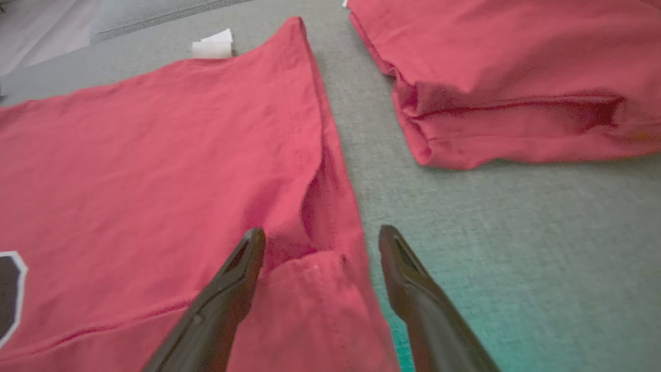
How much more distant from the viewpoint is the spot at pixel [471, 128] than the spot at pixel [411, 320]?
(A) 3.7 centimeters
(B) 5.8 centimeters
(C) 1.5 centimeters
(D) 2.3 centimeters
B
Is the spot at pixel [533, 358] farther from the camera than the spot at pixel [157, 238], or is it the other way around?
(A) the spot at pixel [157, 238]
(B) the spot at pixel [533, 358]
A
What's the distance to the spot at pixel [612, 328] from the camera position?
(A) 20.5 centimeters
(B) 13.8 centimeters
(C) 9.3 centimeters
C
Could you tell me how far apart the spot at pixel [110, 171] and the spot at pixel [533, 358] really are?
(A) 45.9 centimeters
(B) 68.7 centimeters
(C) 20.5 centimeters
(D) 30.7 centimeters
C
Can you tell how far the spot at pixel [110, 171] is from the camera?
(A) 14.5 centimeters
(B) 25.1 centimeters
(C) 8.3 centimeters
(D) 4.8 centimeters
A
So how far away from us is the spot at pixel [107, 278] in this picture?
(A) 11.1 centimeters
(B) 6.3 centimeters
A
